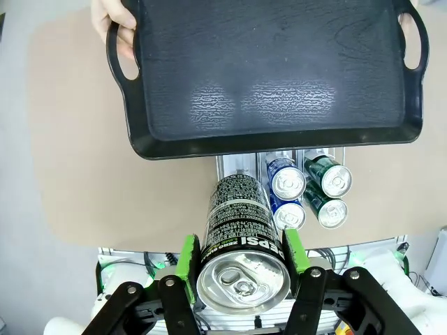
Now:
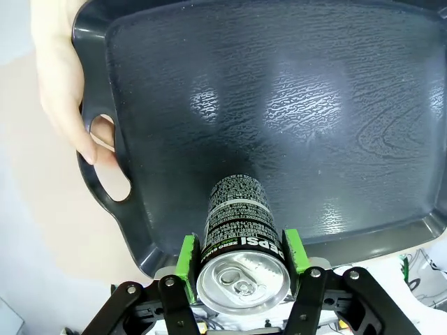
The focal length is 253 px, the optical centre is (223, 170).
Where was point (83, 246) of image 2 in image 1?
[78, 197]
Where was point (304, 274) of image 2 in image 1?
on the gripper
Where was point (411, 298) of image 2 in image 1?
[414, 288]
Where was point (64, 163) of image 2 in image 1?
[79, 107]
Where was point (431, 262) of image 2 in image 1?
[432, 289]
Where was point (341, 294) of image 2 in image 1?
on the gripper
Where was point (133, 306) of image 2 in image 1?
on the gripper
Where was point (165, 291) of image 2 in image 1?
on the gripper
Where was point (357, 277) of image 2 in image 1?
on the gripper
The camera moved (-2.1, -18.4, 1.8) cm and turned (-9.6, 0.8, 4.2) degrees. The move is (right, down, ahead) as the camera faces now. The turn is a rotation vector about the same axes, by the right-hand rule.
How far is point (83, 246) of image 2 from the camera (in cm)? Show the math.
In image 1: (78, 197)
Lens distortion: too large to triangulate
Depth by eye ≈ 53.8 cm
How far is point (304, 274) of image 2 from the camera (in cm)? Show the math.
In image 1: it moves with the camera, so can't triangulate
Depth by eye ≈ 10.0 cm
